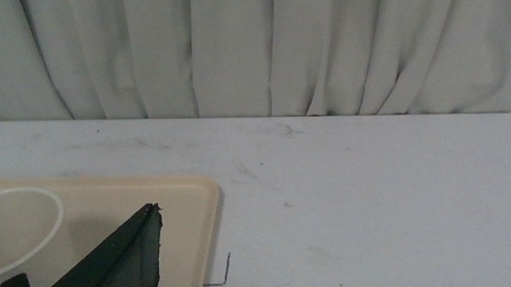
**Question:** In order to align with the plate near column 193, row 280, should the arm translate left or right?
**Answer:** left

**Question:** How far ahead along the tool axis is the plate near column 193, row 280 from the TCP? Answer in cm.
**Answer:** ~18.4 cm

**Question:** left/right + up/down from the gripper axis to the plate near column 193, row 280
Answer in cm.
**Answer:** left 9.2 cm, then down 25.8 cm

